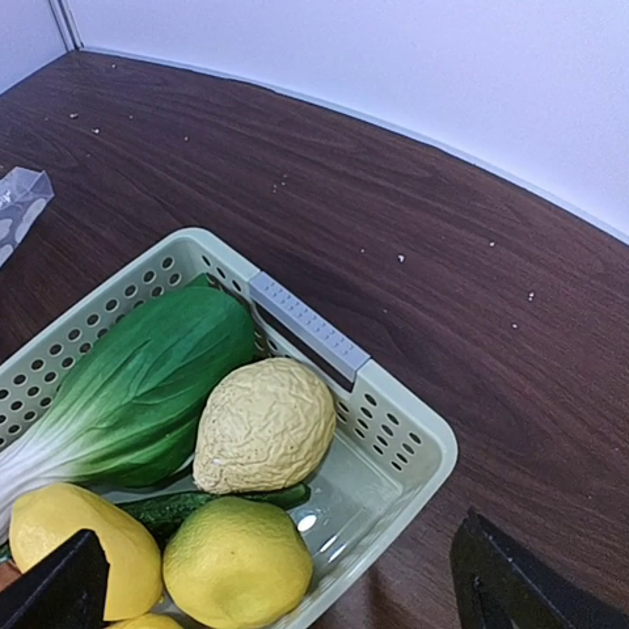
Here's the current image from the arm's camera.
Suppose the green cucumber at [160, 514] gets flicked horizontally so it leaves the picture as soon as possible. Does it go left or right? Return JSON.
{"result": "left"}
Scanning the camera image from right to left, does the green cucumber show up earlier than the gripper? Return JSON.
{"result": "no"}
